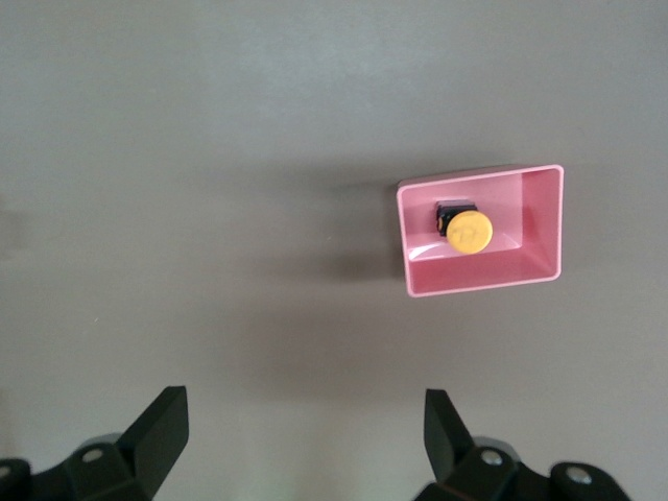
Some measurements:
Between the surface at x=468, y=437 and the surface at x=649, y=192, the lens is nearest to the surface at x=468, y=437.
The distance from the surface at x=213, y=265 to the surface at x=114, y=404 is 251 mm.
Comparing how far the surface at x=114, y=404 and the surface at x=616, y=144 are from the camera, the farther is the surface at x=114, y=404.
